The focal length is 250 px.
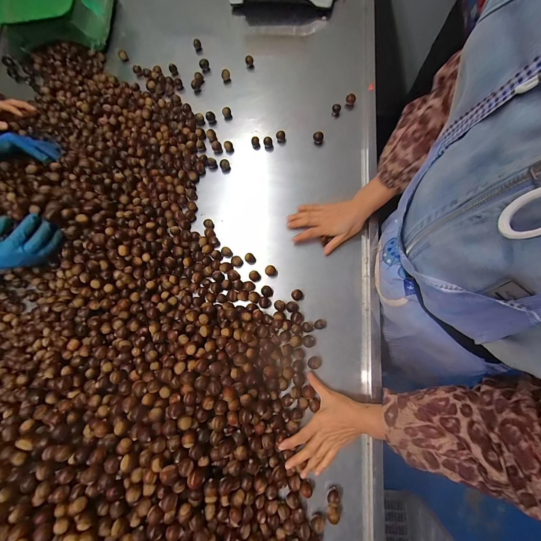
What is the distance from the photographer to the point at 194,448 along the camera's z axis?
1.327 feet

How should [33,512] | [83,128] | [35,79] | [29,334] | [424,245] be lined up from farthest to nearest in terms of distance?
1. [35,79]
2. [83,128]
3. [29,334]
4. [33,512]
5. [424,245]

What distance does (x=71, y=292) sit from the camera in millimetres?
513

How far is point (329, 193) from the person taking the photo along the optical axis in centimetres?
57.2

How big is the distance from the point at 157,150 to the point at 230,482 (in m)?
0.695

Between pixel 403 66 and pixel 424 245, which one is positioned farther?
pixel 403 66

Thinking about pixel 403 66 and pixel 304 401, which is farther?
pixel 403 66

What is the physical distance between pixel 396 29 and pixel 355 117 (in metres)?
0.789

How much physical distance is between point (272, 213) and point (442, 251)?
0.391 m

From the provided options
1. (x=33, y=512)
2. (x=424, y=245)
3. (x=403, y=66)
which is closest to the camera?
(x=424, y=245)

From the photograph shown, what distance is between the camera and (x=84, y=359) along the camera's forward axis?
47.0cm

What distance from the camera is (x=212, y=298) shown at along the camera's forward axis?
526mm

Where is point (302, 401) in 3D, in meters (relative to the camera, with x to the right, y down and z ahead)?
(0.058, 0.242, 0.466)

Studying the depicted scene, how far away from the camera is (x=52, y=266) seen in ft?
1.863

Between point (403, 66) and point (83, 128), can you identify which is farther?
point (403, 66)

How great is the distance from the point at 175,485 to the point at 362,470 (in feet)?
1.040

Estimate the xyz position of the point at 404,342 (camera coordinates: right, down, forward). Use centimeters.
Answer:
(23.9, 12.8, 45.2)

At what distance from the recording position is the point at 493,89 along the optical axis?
0.209 m

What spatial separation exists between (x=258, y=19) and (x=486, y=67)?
74.5 centimetres

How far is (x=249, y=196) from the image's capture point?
0.589 metres

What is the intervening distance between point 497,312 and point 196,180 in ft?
1.903

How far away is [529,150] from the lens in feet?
0.566

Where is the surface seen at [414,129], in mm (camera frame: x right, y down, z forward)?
(229, -224, 403)
